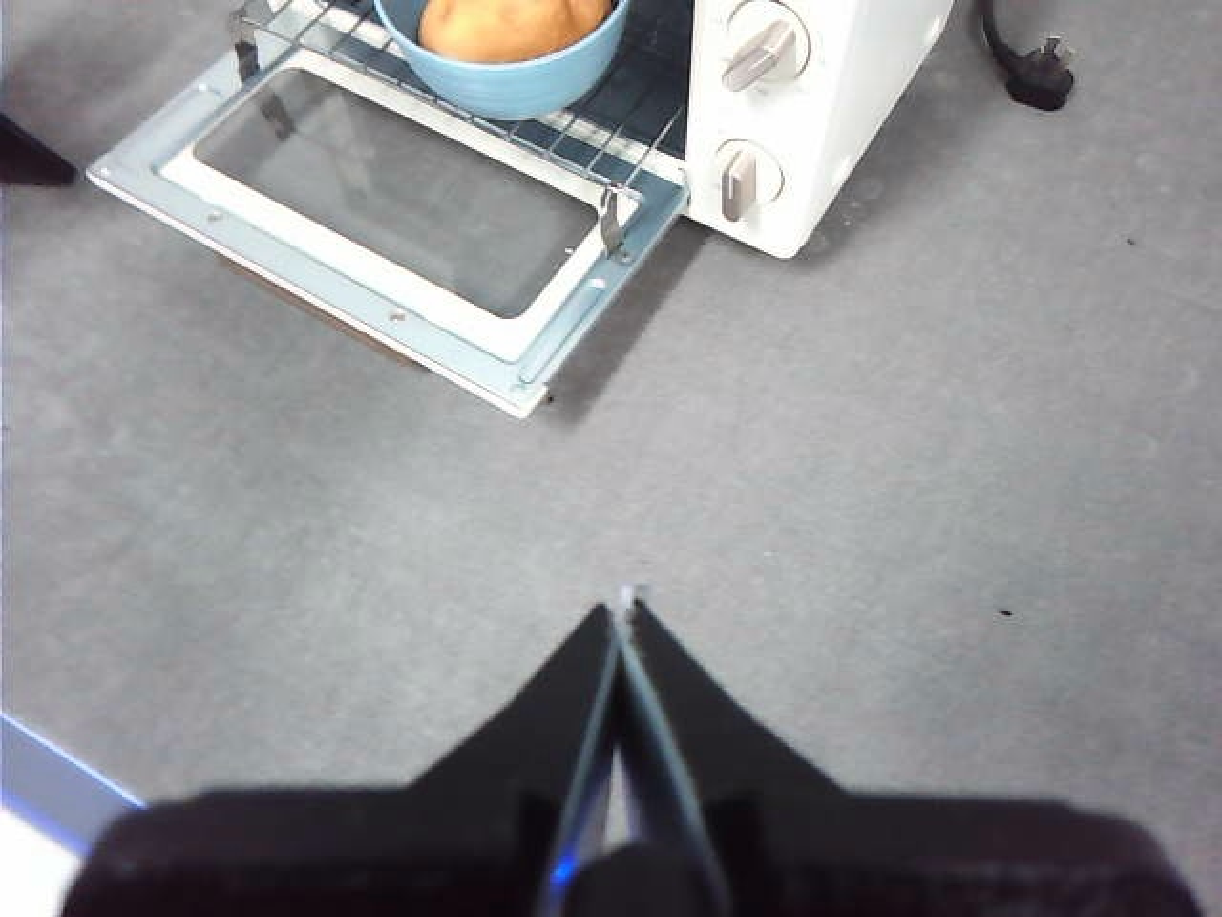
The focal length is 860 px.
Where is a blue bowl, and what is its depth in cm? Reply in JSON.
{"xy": [524, 90], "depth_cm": 39.1}
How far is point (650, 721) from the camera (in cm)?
9.6
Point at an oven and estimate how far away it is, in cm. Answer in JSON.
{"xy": [468, 239], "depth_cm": 50.6}
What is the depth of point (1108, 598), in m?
0.408
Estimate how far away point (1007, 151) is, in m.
0.528
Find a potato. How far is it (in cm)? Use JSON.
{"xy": [464, 29], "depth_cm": 38.8}
